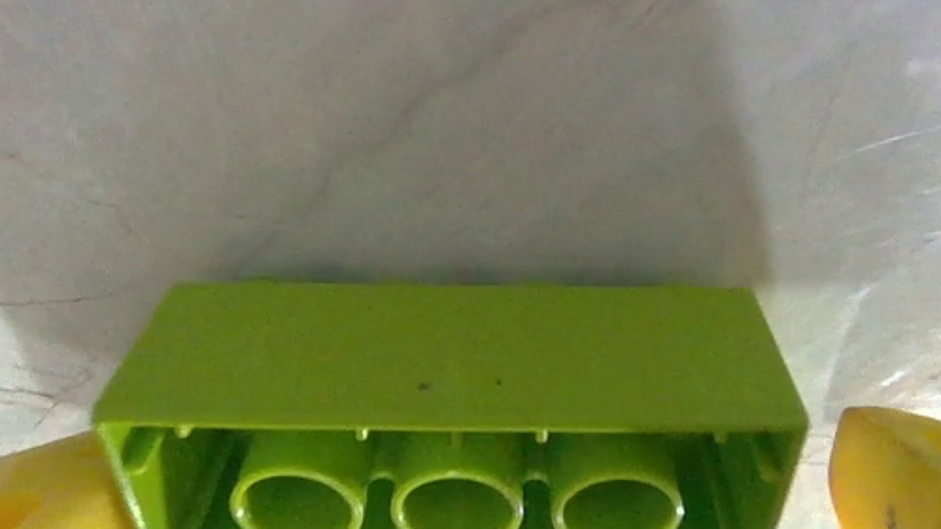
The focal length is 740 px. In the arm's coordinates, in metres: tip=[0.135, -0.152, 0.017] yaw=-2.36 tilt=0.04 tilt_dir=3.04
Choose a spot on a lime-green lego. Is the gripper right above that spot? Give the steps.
Lime-green lego: at (516, 450)
Going straight down, the gripper lands at: (522, 449)
Offset right in the picture ~ -0.001 m
Offset up in the picture ~ 0.014 m
Picture right, in the arm's axes = (cos(yaw), sin(yaw)) = (cos(-2.36), sin(-2.36)) = (-0.710, -0.704)
Picture up, in the arm's axes = (-sin(yaw), cos(yaw)) = (0.704, -0.710)
Move = offset right * picture right + offset up * picture up = -0.001 * (-0.710, -0.704) + 0.014 * (0.704, -0.710) = (0.011, -0.009) m
New position = tip + move = (0.135, -0.152) + (0.011, -0.009) = (0.146, -0.161) m
Length of the move = sqrt(0.011**2 + (-0.009)**2) = 0.014 m
Lined up (within 0.02 m)? 0.014 < 0.02, so yes
